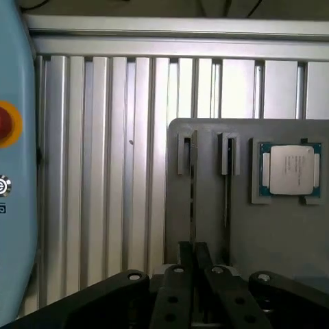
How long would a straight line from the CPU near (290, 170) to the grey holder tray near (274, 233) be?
around 59 millimeters
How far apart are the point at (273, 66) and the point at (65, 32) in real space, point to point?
around 199 millimeters
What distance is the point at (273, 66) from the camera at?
around 248 millimeters
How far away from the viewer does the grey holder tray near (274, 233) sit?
around 240 millimeters
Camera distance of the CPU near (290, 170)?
around 226 millimeters
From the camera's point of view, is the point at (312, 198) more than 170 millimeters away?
yes
